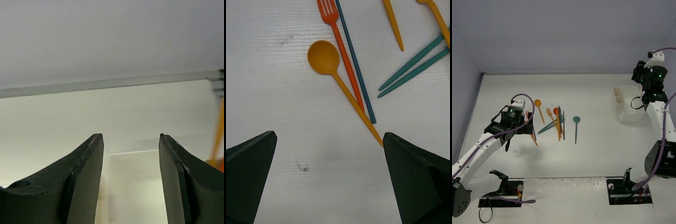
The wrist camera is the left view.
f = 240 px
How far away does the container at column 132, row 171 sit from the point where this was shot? It's 40.0 cm away.
